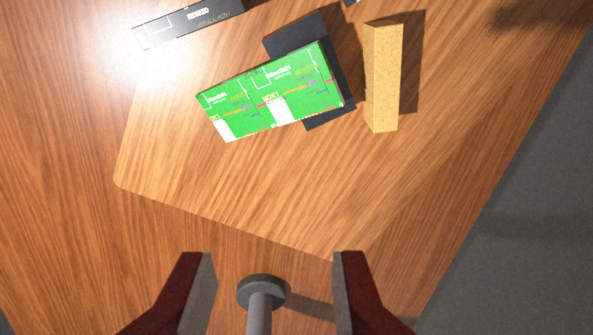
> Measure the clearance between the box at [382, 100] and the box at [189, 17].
0.120 m
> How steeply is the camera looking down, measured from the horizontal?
59 degrees
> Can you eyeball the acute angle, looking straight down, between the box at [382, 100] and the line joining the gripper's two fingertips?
84 degrees
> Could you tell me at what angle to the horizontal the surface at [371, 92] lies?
88 degrees
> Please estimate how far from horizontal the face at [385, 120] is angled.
0 degrees
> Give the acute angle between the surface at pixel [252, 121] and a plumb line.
70 degrees
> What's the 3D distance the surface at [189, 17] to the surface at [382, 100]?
0.205 m
